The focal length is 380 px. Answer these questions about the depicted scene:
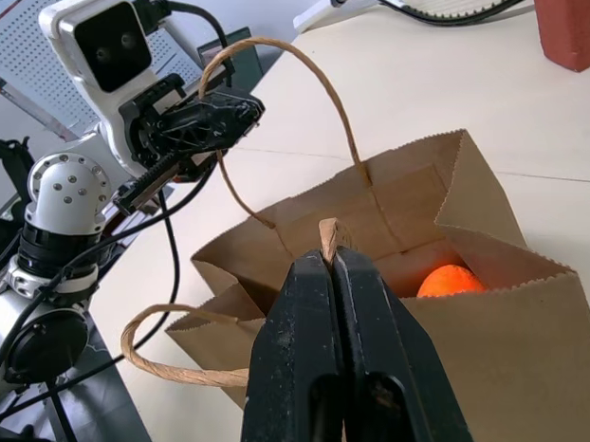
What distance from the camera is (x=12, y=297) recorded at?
0.283 metres

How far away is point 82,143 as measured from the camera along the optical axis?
265 mm

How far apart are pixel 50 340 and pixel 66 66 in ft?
0.672

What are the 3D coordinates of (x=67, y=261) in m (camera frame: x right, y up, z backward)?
(-0.175, -0.031, -0.283)

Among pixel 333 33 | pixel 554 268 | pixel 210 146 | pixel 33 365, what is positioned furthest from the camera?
pixel 333 33

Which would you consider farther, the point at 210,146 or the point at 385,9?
the point at 385,9

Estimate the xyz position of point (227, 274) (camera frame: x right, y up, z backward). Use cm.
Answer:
(-4.9, -3.9, -27.0)

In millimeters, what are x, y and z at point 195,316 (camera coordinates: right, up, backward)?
(-54, -52, -202)

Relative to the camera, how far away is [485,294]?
114 millimetres

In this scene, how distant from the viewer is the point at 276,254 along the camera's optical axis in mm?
270

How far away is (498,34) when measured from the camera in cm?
43.8

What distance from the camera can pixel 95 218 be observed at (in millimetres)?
283

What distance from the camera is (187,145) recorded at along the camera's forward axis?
8.22 inches

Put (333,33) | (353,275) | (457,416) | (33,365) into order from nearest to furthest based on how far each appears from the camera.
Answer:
(457,416) < (353,275) < (33,365) < (333,33)

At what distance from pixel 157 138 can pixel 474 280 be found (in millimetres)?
209

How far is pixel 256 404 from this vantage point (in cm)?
5.6

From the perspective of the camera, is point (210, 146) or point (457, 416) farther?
point (210, 146)

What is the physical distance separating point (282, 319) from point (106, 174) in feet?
0.832

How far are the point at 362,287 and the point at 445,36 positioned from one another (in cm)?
52.8

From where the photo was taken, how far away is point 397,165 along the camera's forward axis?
0.228 metres

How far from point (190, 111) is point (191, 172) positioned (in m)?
0.037

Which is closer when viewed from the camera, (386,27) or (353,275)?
(353,275)

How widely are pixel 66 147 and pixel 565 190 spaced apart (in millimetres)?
369
